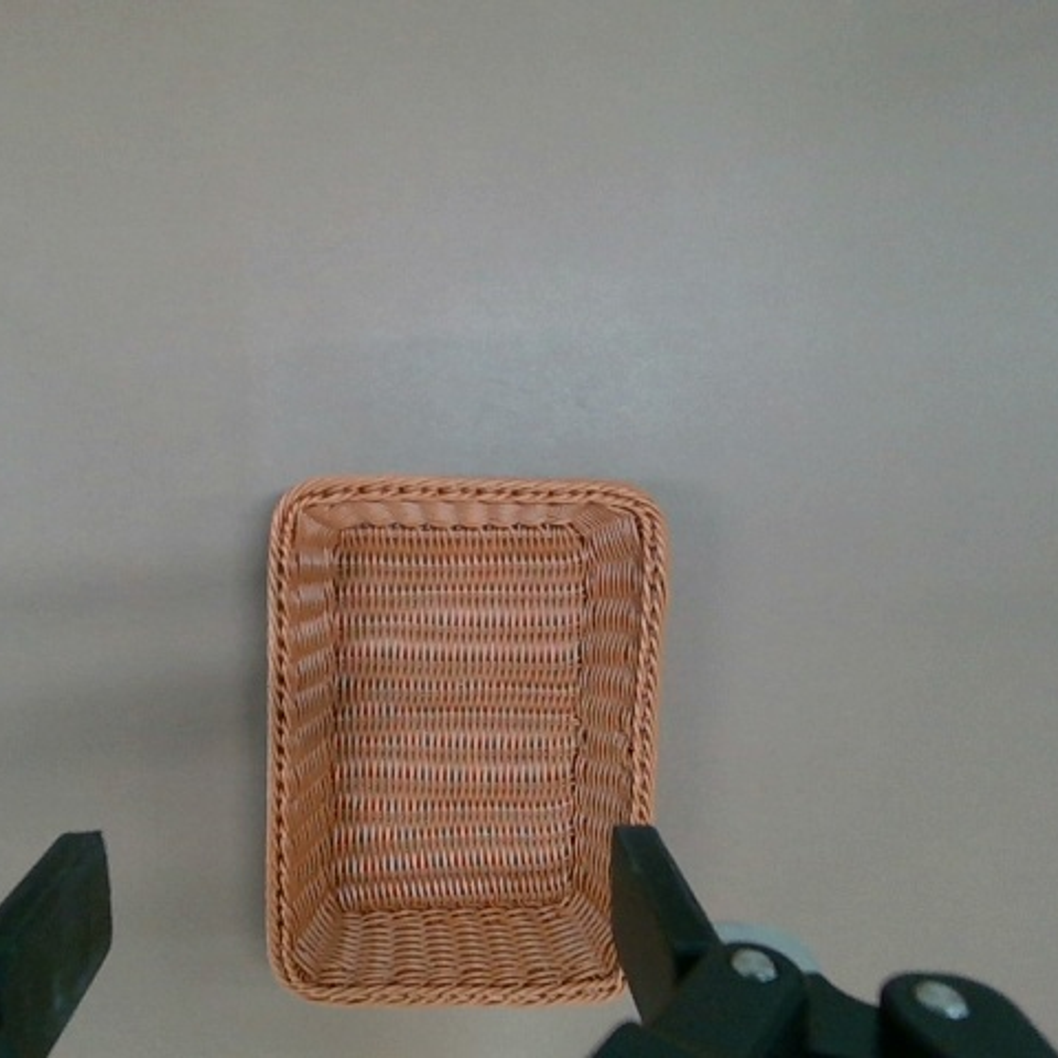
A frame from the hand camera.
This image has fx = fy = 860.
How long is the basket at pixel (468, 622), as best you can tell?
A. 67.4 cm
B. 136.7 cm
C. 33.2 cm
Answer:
C
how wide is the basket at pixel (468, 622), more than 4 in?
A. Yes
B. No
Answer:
A
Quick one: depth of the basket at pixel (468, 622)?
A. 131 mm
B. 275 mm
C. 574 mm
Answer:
C
